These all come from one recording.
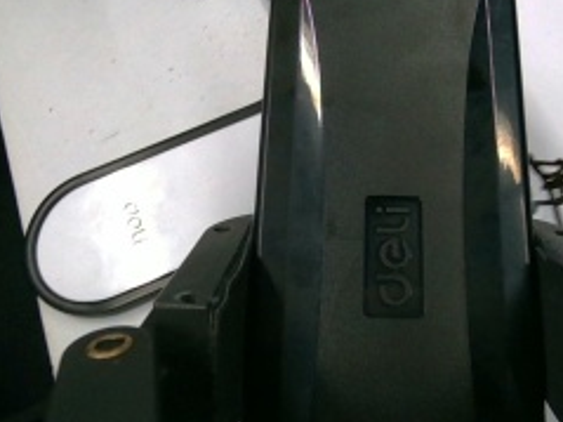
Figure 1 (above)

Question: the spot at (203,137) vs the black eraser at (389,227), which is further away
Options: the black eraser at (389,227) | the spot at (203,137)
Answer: the spot at (203,137)

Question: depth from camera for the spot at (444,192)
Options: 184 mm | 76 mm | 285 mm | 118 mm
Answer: 76 mm

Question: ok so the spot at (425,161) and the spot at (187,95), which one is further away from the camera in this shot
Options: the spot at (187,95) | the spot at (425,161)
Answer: the spot at (187,95)

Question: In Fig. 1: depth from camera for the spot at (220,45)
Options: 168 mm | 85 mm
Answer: 168 mm

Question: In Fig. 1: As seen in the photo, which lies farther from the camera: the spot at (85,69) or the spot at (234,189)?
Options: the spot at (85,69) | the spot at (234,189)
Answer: the spot at (85,69)

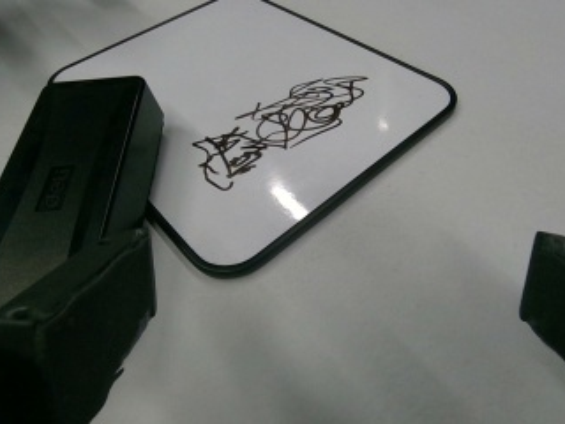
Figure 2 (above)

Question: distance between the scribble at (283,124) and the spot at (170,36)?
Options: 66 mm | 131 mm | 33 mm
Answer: 131 mm

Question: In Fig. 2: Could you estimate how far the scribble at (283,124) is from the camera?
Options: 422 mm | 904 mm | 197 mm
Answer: 197 mm

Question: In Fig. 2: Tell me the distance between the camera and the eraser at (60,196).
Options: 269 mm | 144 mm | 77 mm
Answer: 144 mm

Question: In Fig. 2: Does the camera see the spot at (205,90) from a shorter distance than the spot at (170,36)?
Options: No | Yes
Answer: Yes

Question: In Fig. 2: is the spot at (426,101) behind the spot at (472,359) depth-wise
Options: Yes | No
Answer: Yes

